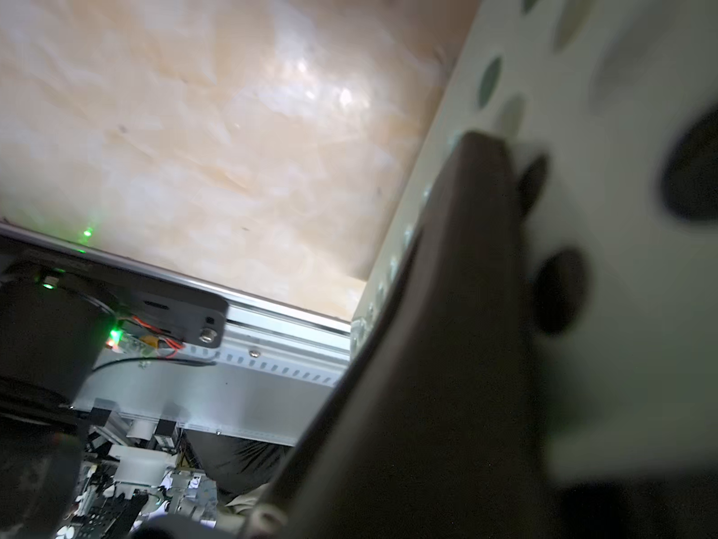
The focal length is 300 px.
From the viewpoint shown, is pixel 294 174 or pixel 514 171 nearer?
pixel 514 171

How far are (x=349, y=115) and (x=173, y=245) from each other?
117mm

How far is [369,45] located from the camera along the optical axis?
0.398 ft

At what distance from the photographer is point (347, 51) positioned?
0.121 m

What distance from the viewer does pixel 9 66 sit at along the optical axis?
4.07 inches

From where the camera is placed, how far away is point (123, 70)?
110 mm

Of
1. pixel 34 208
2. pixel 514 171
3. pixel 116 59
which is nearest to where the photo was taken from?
pixel 514 171

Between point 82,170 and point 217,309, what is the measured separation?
9.9 centimetres

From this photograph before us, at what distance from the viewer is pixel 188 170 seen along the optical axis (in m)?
0.136

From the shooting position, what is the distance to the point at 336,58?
0.122 metres

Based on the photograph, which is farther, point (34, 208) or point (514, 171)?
point (34, 208)

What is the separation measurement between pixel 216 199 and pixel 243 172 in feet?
0.070

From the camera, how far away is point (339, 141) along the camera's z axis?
14.0 cm

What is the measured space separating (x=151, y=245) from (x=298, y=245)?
8.4 cm

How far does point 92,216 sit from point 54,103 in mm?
54

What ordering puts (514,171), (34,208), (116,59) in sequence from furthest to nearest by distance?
(34,208) > (116,59) > (514,171)

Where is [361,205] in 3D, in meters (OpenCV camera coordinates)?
(0.000, -0.031, 0.159)

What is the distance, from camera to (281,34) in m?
0.115

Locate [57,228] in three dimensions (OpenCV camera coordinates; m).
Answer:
(-0.168, -0.021, 0.151)

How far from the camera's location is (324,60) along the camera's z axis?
12.2cm

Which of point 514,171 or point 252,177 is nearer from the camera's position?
point 514,171

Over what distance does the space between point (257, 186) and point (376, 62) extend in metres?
0.074

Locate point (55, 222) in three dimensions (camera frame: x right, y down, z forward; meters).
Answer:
(-0.166, -0.024, 0.148)
